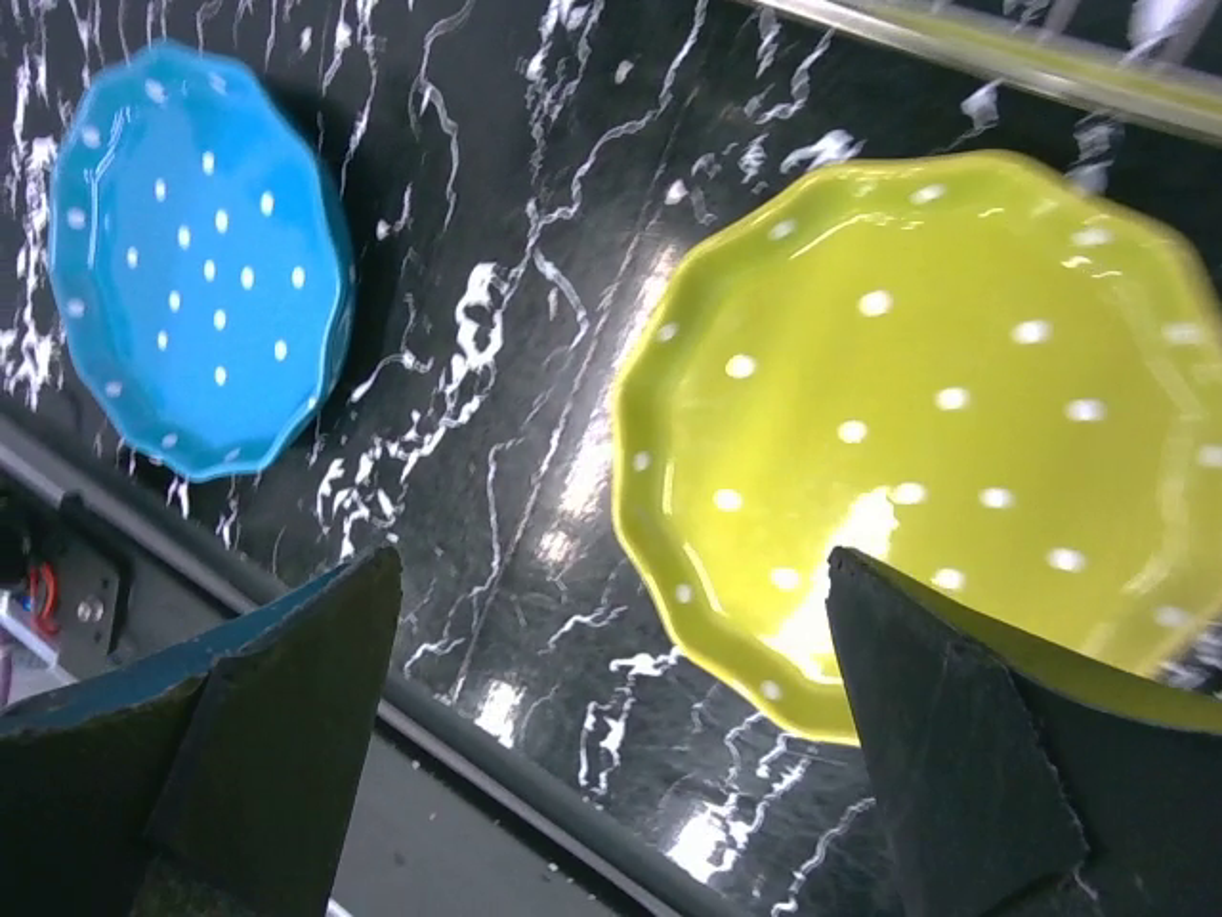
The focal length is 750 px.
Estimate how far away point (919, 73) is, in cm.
23.5
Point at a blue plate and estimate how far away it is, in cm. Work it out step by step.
Position in the image: (201, 253)
Endpoints: (147, 48), (252, 471)
Span in pixels = √((252 - 147)² + (471 - 48)²) = 436 px
Physical span ≈ 19.5 cm
Distance = focal length × physical span / span in pixels = 750 × 19.5 / 436 = 33.5 cm
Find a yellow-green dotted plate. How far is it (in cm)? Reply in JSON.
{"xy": [944, 367], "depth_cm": 23.9}
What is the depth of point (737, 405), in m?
0.269
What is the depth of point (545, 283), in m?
0.301
